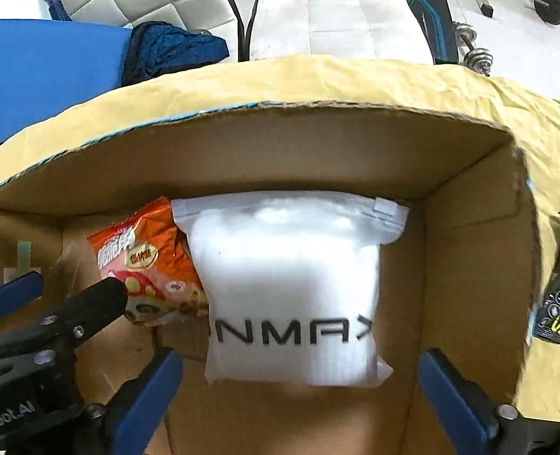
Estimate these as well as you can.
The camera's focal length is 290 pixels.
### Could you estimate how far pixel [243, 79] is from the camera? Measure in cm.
Roughly 20.8 centimeters.

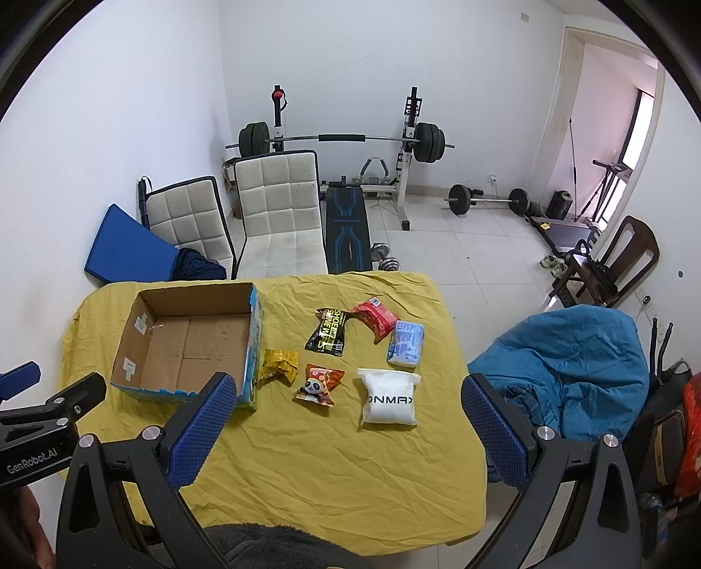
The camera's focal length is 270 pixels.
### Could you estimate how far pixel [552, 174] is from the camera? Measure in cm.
Roughly 211.7 centimeters.

